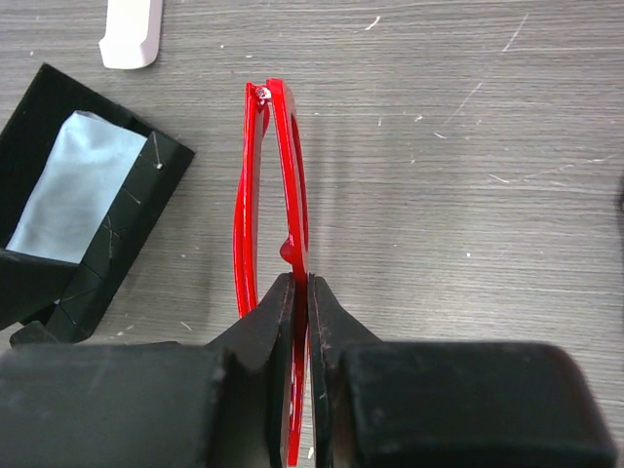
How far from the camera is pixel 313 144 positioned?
263 mm

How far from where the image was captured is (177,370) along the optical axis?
33 millimetres

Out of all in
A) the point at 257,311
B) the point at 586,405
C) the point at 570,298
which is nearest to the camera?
the point at 586,405

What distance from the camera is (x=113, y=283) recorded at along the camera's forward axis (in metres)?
0.267

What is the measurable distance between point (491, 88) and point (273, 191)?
0.522 feet

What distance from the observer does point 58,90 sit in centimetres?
27.1

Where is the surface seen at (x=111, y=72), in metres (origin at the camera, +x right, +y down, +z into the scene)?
(-0.145, -0.124, 0.283)

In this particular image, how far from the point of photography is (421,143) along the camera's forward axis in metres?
0.253

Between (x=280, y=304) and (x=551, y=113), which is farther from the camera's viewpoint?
(x=551, y=113)

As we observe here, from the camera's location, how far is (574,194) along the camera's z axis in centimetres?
24.1

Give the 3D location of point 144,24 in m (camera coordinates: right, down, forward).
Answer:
(-0.110, -0.145, 0.257)

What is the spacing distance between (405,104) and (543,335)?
0.573 ft

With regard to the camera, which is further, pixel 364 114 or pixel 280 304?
pixel 364 114

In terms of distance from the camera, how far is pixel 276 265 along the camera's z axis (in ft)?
0.874

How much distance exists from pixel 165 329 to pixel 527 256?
0.253m

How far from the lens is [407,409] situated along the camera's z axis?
3.1cm

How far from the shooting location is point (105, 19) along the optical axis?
283 mm

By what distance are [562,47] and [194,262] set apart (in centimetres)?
28.2

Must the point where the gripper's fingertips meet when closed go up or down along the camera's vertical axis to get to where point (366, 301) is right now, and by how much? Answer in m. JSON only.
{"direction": "down", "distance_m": 0.025}

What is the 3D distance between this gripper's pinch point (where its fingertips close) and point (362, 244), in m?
0.117

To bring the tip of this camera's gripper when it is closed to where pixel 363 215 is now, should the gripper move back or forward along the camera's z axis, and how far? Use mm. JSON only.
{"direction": "forward", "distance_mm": 109}

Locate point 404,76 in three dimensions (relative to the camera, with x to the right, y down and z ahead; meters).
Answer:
(0.065, -0.108, 0.255)

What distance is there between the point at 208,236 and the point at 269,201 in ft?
0.167

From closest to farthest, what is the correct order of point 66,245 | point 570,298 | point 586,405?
point 586,405 < point 570,298 < point 66,245

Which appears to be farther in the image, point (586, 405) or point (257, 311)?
point (257, 311)

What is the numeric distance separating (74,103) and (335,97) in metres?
0.191

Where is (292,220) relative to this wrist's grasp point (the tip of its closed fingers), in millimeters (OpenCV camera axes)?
(-2, -23, -27)
